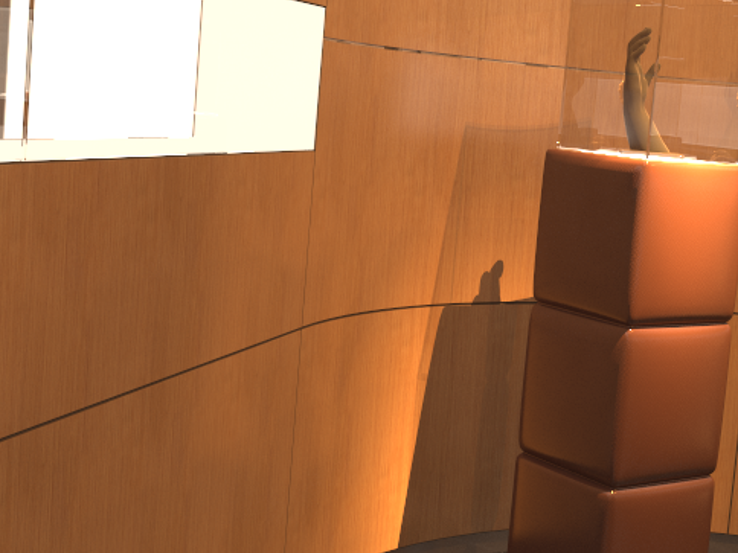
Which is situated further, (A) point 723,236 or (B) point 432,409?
(B) point 432,409

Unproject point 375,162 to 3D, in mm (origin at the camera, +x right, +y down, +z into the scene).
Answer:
(22, -356, 4204)

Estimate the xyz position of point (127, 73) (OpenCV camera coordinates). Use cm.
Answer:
(-50, -42, 282)

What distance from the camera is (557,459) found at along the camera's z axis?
4172 millimetres

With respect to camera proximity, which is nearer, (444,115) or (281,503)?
(281,503)

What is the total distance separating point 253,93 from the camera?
135 inches

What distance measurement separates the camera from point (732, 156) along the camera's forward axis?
13.4 ft

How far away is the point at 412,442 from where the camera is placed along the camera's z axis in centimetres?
457

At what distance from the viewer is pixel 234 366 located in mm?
3503

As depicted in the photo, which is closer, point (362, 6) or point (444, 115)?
point (362, 6)

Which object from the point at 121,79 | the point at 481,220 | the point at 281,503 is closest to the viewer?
the point at 121,79

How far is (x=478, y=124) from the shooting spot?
178 inches

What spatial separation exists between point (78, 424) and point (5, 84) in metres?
0.75

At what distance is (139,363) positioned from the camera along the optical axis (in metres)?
3.02

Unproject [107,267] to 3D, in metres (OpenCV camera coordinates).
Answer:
(-0.54, -0.02, 2.83)

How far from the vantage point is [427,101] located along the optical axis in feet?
14.3

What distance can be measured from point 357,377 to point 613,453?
33.4 inches

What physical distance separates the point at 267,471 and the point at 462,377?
1067 mm

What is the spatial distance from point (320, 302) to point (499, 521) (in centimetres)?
130

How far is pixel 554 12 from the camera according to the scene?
462 centimetres

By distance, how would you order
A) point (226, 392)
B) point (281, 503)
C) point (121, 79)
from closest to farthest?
point (121, 79), point (226, 392), point (281, 503)

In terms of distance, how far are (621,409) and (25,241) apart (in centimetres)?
202

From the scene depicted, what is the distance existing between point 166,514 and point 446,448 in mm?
1612
